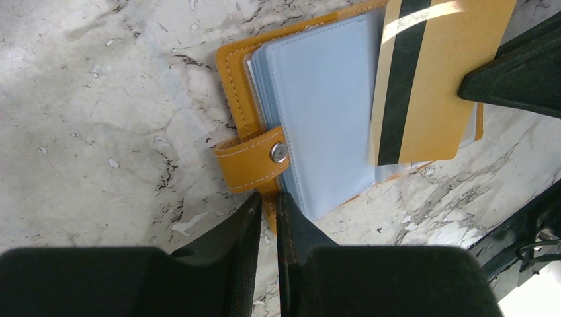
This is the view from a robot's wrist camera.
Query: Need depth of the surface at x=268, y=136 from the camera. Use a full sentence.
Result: The scene depth at the surface at x=268, y=136 is 4.8 inches.
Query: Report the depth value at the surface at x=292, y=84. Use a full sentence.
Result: The range from the camera to the surface at x=292, y=84 is 4.8 inches.
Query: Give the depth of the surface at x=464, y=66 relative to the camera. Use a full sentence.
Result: The surface at x=464, y=66 is at a depth of 5.4 inches.
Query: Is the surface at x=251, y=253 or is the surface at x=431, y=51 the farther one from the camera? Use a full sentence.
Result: Out of the surface at x=251, y=253 and the surface at x=431, y=51, the one further from the camera is the surface at x=431, y=51.
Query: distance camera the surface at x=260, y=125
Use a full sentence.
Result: The scene depth at the surface at x=260, y=125 is 5.0 inches.
